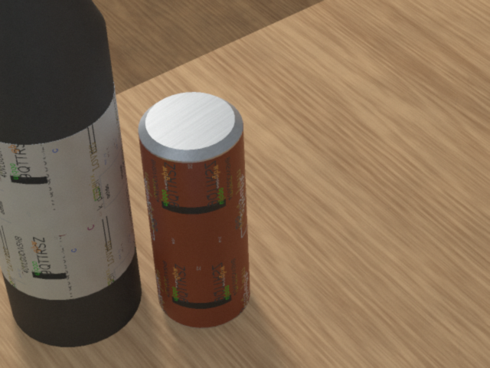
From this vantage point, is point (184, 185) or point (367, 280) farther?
point (367, 280)

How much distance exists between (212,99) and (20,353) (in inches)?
7.22

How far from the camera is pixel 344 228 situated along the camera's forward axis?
71.7 centimetres

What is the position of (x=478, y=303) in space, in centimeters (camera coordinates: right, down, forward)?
(13.4, 6.8, 66.9)

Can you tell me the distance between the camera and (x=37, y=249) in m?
0.601

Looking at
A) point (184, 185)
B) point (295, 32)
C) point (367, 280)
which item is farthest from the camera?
point (295, 32)

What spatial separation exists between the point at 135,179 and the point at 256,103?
109mm

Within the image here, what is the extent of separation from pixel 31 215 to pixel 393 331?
21.4 cm

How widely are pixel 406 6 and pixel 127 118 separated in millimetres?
238

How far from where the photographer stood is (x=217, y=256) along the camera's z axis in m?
0.619

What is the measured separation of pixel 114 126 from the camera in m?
0.584

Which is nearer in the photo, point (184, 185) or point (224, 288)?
point (184, 185)

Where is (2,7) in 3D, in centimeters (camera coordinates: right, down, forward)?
(-10.7, -7.8, 51.6)

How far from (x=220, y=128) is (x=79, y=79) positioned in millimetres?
79

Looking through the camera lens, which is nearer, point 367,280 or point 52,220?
point 52,220

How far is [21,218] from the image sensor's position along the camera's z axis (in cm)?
58.8

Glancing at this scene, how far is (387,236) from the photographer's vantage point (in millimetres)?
710

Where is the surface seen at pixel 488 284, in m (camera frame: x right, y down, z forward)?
(0.142, 0.058, 0.680)

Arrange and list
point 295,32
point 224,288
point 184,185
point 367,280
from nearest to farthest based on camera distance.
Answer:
1. point 184,185
2. point 224,288
3. point 367,280
4. point 295,32

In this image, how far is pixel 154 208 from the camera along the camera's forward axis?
607 mm

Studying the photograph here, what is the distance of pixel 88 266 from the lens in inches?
24.25

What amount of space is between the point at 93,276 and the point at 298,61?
28.4 centimetres

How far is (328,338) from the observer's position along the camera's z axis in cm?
65.4
